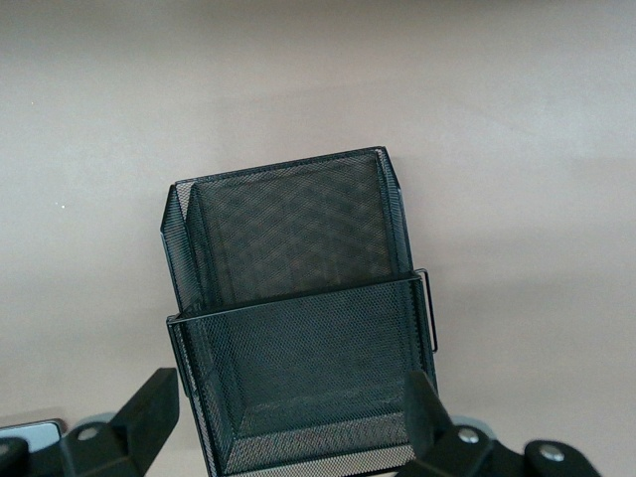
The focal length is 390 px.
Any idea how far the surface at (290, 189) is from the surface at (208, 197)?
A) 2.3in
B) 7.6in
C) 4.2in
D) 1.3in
C) 4.2in
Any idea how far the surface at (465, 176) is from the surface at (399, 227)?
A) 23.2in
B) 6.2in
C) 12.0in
B) 6.2in
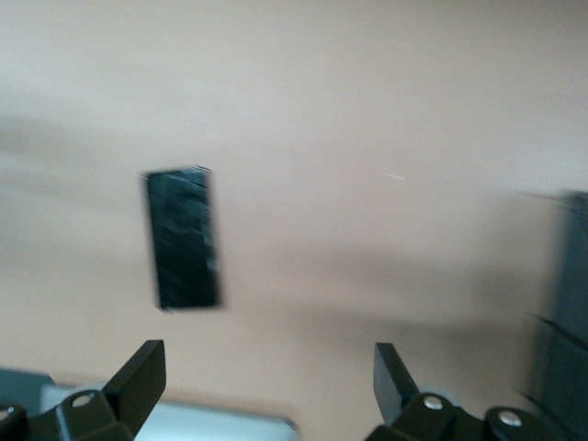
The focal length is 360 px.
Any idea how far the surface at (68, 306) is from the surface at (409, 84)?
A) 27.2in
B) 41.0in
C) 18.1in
C) 18.1in
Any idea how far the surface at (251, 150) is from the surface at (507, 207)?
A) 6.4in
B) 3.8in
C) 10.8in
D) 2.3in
C) 10.8in
